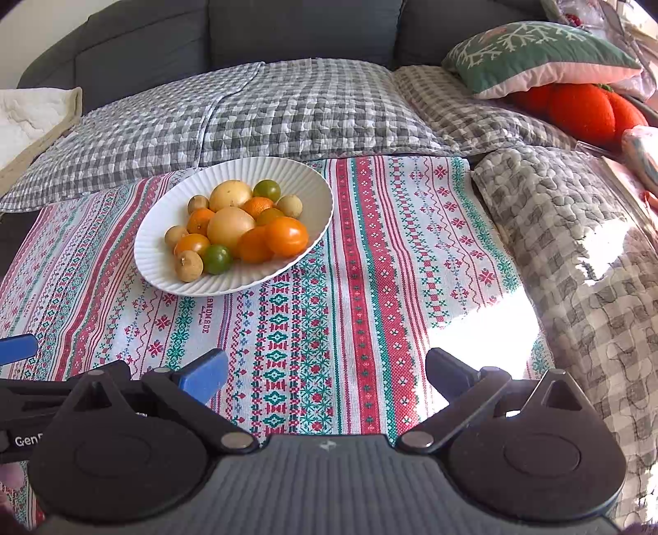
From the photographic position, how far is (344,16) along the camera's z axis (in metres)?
0.60

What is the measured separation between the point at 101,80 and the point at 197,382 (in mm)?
1189

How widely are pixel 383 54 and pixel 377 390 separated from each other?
853mm

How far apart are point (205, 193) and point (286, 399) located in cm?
26.1

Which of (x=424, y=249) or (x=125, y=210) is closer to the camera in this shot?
(x=424, y=249)

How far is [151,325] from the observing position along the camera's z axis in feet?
0.85

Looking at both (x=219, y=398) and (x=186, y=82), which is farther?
(x=186, y=82)

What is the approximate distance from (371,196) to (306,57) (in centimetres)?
62.7

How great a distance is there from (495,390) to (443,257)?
0.22m

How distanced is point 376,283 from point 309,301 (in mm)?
61

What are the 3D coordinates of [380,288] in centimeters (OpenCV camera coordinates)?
(4.8, 0.8, 26.9)

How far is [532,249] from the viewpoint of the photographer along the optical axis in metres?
0.27

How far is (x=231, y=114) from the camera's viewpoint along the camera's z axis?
428mm

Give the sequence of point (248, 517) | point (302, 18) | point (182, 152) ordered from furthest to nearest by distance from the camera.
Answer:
point (302, 18)
point (182, 152)
point (248, 517)

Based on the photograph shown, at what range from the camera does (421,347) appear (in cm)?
22.6

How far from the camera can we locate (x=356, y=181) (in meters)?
0.36

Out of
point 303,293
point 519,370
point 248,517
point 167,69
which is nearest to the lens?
point 248,517

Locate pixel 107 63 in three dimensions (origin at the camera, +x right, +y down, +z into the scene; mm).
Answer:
(-758, -748, 644)

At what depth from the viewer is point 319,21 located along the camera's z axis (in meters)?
0.61

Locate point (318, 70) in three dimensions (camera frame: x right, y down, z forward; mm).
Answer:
(-20, -500, 611)

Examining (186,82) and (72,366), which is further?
(186,82)

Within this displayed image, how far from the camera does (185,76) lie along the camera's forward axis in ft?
2.37

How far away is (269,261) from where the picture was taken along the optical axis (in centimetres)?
26.2
